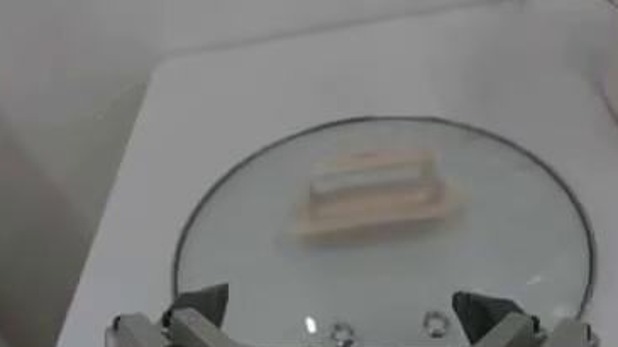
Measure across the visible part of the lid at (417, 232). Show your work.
Physical size ≈ 28.5 cm
Edges: (183, 232), (590, 232)
Size in pixels = 590 - 183 = 407 px
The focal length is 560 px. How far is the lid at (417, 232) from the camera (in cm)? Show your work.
Depth = focal length * physical size / size in pixels = 560 * 28.5 / 407 = 39.2 cm
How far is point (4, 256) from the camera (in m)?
0.825
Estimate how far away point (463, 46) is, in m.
0.591
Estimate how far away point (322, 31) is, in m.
0.672
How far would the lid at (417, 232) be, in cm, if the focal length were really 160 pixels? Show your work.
Depth = focal length * physical size / size in pixels = 160 * 28.5 / 407 = 11.2 cm
